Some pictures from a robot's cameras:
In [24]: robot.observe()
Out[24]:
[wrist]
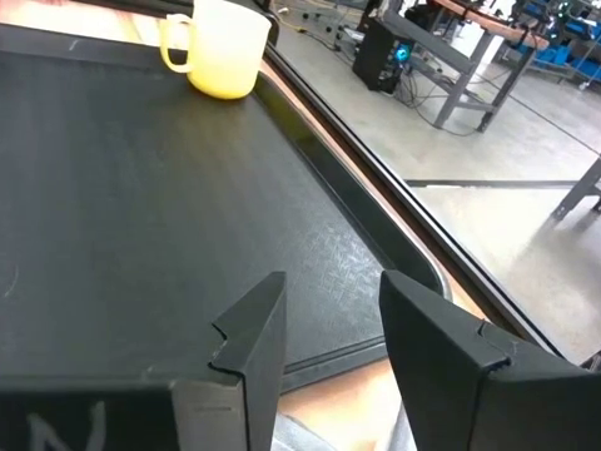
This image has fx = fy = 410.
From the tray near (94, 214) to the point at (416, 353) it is twenty-seven centimetres.
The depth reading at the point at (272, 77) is sixty centimetres.
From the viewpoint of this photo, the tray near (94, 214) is twenty-nine centimetres away.
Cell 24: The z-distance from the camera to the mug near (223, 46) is forty-four centimetres.
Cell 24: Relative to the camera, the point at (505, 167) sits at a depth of two hundred ninety-five centimetres.
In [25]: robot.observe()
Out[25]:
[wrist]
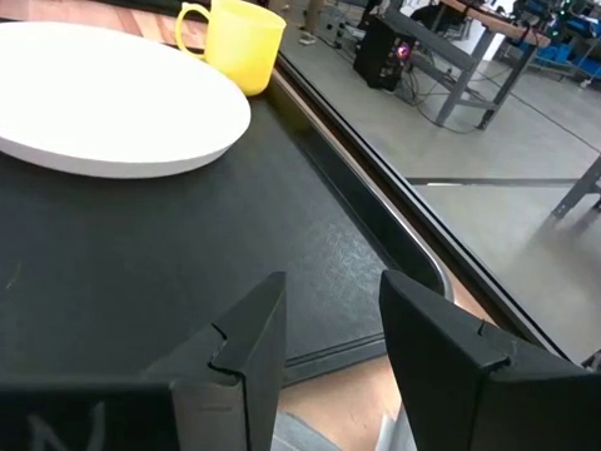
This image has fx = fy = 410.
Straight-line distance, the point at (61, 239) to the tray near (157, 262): six centimetres.
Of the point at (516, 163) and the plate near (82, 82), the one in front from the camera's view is the plate near (82, 82).
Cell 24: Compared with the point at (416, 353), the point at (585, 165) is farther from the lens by three hundred fifty-one centimetres.
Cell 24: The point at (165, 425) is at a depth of four centimetres.
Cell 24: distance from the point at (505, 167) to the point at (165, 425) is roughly three hundred thirty-two centimetres
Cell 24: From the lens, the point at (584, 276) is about two hundred eleven centimetres away.
